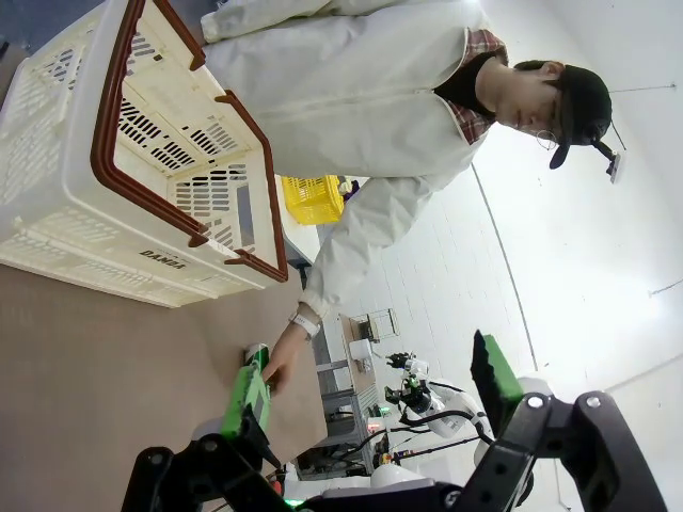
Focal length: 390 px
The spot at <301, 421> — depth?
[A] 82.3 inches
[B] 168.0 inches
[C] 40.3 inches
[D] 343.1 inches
C
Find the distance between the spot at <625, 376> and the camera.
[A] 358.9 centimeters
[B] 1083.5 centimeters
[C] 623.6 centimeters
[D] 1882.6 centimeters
A
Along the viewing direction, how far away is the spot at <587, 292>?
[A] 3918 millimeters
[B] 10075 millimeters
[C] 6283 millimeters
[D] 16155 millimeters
A
